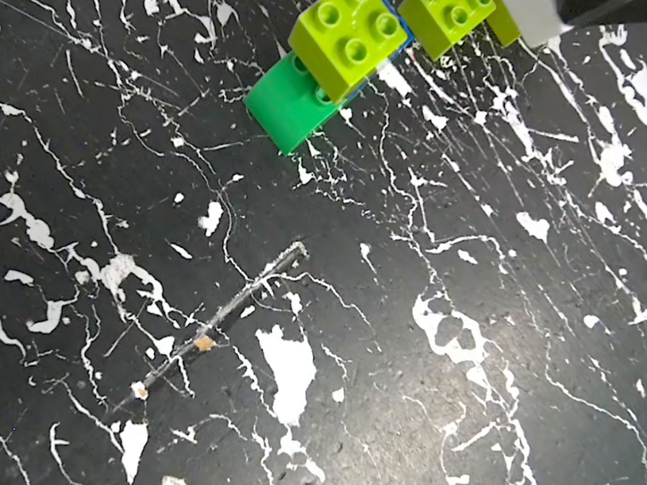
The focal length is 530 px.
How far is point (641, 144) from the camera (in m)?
0.287
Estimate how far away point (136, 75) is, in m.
0.243
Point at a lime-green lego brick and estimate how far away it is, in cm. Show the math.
Location: (346, 36)
Endpoints: (318, 2), (374, 70)
Apparent span = √((374 − 318)² + (70 − 2)²) = 88 px
Real span ≈ 3.2 cm
Distance = focal length × real span ÷ apparent span = 530 × 3.2 ÷ 88 = 19.3 cm
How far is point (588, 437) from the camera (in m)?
0.267
